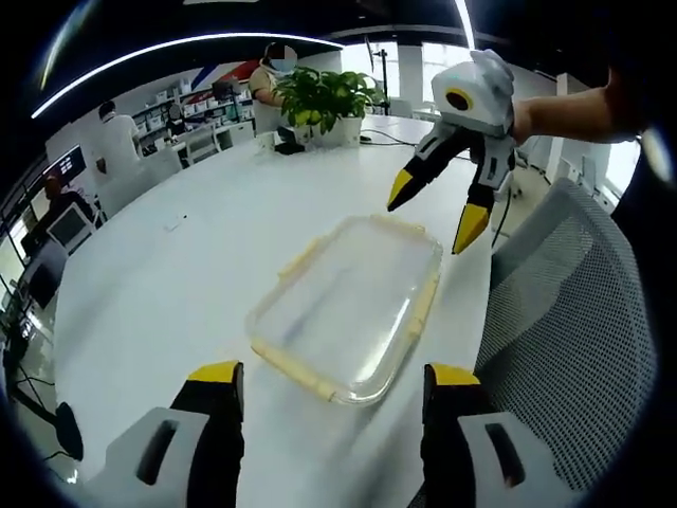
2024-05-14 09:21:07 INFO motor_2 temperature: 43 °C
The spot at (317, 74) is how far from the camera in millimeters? 569
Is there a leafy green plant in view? Yes, there is.
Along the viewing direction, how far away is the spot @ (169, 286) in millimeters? 269
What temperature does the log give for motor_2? The log gives a temperature of 43 °C for motor_2.
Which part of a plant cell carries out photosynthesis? The chloroplast
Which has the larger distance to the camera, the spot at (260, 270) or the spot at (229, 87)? spot at (229, 87)
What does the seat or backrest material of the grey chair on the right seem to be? Mesh fabric
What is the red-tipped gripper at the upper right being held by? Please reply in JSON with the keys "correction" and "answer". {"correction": "The gripper's tips are yellow, not red.", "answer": "A person's hand"}
